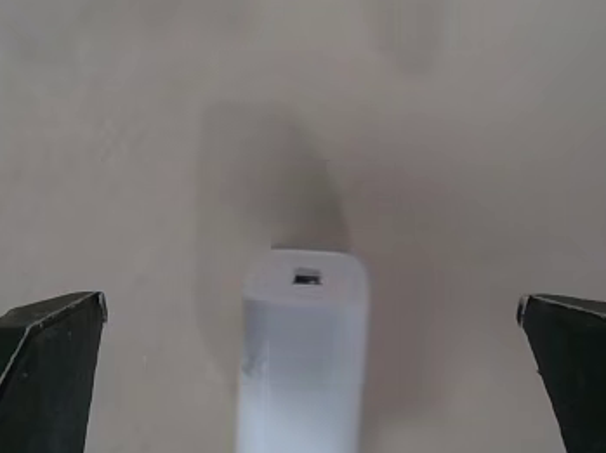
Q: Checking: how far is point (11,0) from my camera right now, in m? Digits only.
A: 0.142
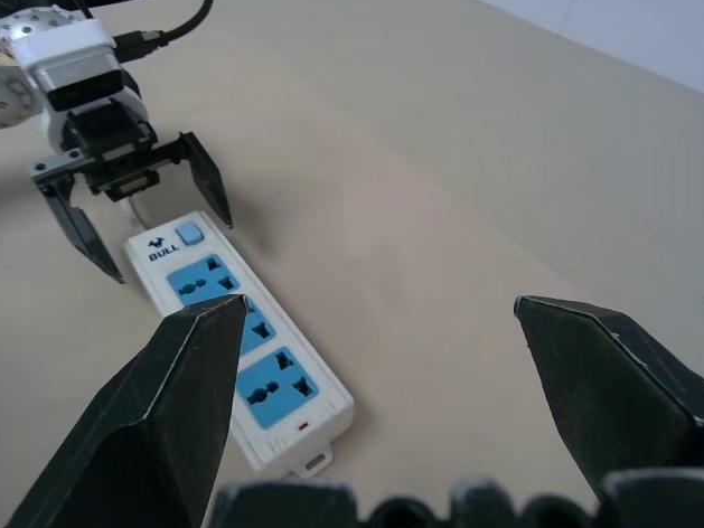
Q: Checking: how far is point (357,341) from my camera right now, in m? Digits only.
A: 0.283
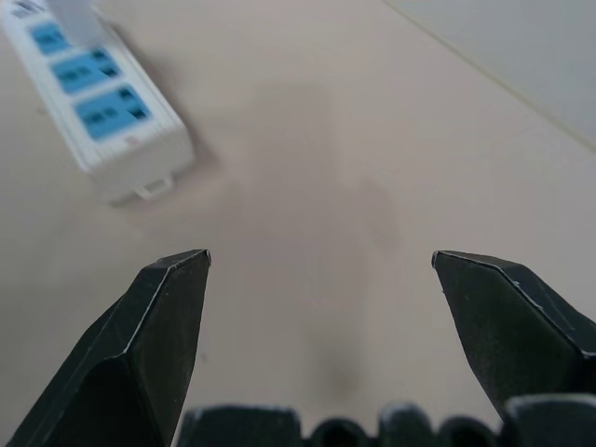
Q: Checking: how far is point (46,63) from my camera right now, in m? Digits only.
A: 0.223
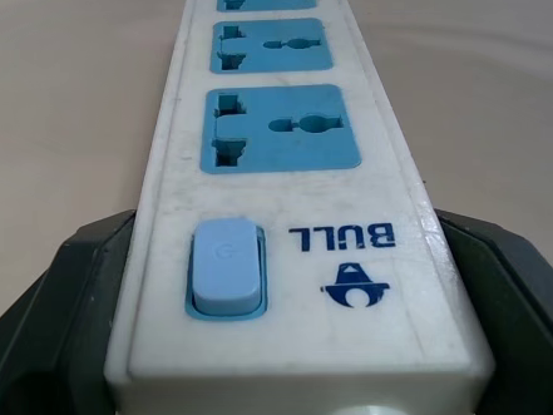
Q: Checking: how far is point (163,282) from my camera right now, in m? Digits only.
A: 0.078
